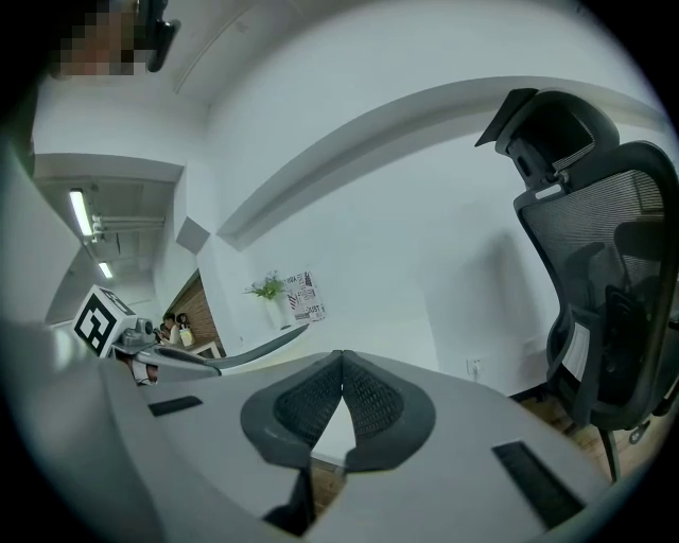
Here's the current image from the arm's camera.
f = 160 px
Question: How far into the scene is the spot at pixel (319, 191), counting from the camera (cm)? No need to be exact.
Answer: ~75 cm.

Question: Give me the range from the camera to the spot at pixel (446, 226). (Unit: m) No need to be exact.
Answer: ~0.55 m.

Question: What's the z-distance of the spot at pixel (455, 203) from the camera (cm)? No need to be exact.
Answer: ~52 cm.

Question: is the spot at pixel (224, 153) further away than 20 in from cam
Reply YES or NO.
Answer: YES.

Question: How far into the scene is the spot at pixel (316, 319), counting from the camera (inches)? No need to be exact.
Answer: ~31 in.

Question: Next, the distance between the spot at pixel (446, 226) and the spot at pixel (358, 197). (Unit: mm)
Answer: ~391 mm.

